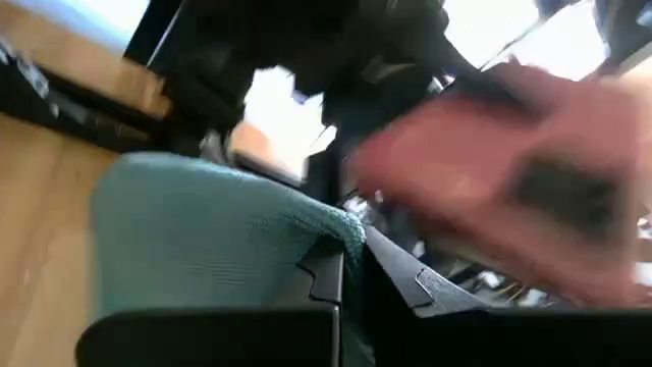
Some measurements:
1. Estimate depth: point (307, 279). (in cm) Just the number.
6.9
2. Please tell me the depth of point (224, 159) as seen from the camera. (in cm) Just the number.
46.7
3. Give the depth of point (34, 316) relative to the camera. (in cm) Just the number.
25.1
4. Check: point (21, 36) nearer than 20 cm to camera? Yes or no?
no
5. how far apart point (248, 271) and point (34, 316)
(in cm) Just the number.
26.1
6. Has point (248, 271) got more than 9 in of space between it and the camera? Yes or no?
no
